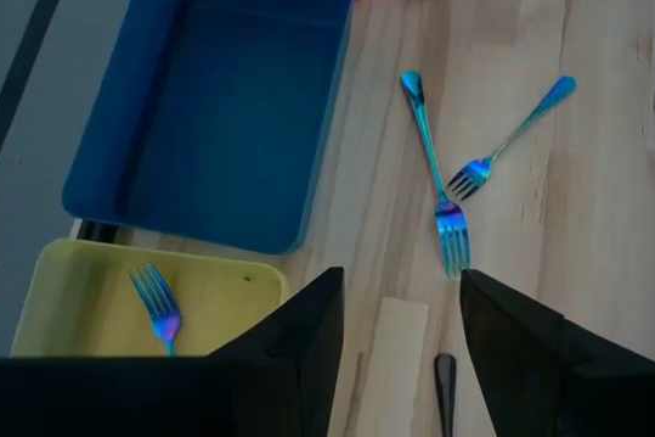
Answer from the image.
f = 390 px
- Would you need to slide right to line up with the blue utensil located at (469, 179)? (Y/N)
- Y.
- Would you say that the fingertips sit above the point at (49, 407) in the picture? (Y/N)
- Y.
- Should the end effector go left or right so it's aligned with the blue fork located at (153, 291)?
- Left.
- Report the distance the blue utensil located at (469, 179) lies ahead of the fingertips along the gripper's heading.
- 26.1 centimeters.
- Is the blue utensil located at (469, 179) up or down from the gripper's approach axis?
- Down.
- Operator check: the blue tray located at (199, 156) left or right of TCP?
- Left.
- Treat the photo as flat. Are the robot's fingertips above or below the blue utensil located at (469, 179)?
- Below.
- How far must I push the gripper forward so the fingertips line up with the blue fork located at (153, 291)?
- 20.2 centimeters.
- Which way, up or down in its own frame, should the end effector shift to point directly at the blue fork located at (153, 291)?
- Down.
